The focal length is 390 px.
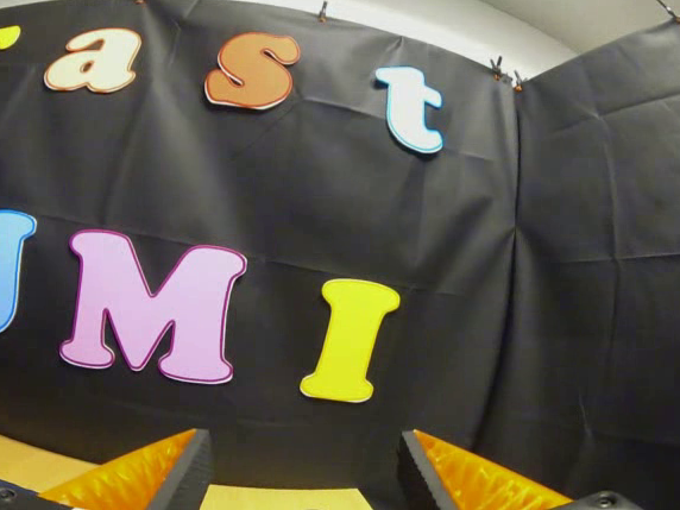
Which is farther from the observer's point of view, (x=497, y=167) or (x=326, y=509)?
(x=497, y=167)

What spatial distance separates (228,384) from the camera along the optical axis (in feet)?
2.288

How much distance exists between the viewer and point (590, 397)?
0.603 m

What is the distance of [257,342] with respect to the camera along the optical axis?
72.3 centimetres

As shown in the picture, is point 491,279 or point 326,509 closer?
point 326,509

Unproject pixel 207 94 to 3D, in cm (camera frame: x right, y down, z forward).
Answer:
(-28.6, -41.5, 74.8)

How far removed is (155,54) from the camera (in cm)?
72.4

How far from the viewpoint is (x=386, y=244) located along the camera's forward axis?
2.695 feet

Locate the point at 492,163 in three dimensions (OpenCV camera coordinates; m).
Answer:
(0.416, -0.280, 0.944)

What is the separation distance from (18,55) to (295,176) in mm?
888

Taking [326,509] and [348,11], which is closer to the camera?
[326,509]

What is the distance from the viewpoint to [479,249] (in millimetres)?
883

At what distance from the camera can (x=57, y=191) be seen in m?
0.645

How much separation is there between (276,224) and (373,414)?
0.525 m

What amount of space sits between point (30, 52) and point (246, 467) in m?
1.330

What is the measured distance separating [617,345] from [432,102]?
0.780 m

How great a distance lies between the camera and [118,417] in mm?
631

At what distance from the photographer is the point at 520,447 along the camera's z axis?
27.40 inches

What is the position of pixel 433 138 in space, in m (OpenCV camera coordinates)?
(0.237, -0.327, 0.888)

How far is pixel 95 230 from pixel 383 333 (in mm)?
663

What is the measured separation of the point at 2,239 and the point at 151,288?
0.391 meters
